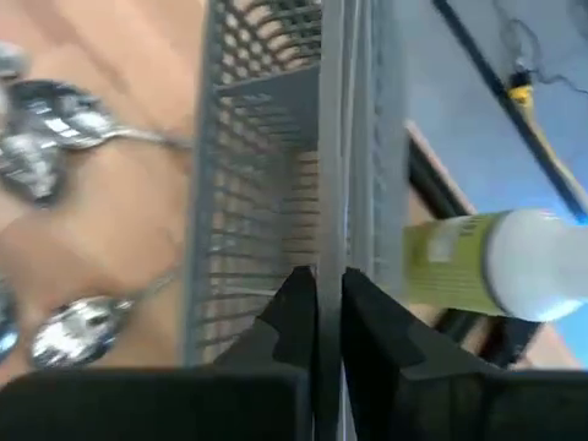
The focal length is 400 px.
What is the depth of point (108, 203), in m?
0.232
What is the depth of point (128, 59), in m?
0.241
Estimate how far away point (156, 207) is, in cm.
24.2
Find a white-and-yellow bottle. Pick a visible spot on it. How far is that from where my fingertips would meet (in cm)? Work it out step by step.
Where the fingertips would meet: pixel (328, 286), depth ~ 10.9 cm
White-and-yellow bottle: pixel (537, 262), depth ~ 21.1 cm
Forward = object depth - fingertip depth = 21.1 - 10.9 = 10.2 cm
Right of the fingertips ~ 12.2 cm
Down from the fingertips ~ 0.5 cm
Distance = sqrt(forward**2 + right**2 + down**2) = sqrt(10.2**2 + 12.2**2 + 0.5**2) = 15.9 cm
